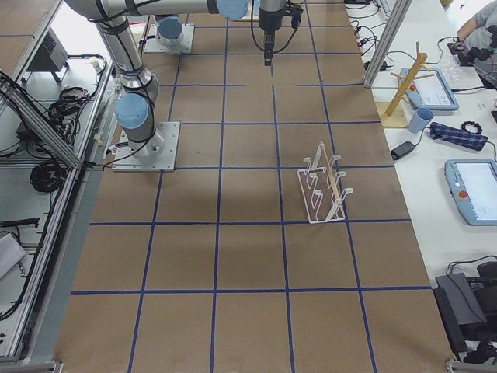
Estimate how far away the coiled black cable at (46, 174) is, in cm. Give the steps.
Physical size ≈ 22.5 cm
Edges: (39, 190), (54, 159)
Apparent size = √((54 - 39)² + (190 - 159)²) = 34 px
Focal length ≈ 290 px
Distance = focal length × physical size / apparent size = 290 × 22.5 / 34 = 191.9 cm
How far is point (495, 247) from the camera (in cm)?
108.7
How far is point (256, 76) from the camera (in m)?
1.448
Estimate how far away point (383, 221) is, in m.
1.057
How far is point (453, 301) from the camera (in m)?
0.923
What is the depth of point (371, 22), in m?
1.795
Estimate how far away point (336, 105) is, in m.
1.348
